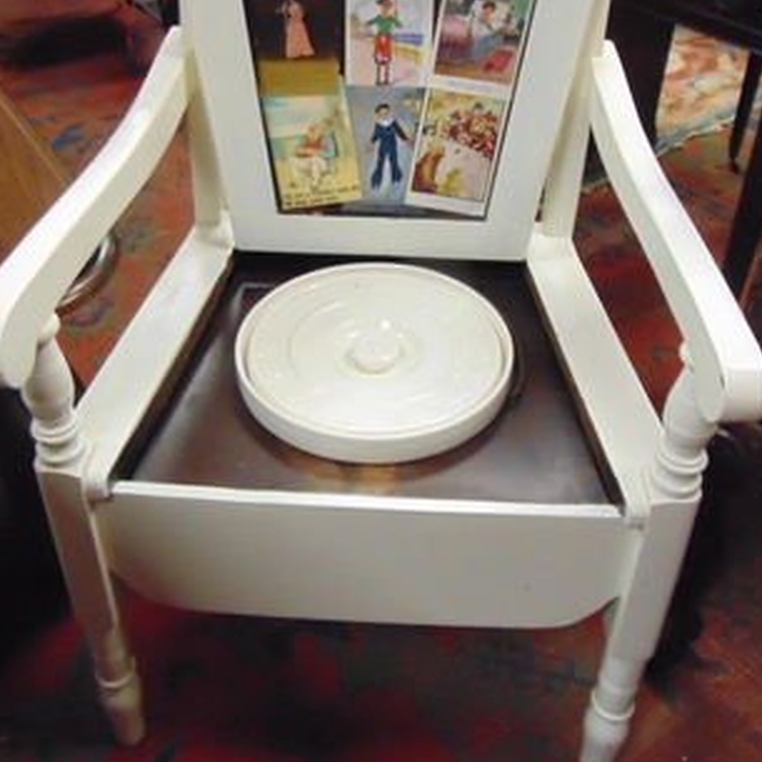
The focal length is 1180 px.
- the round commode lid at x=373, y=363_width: 27.0 centimeters
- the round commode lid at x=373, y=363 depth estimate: 115.6 centimeters
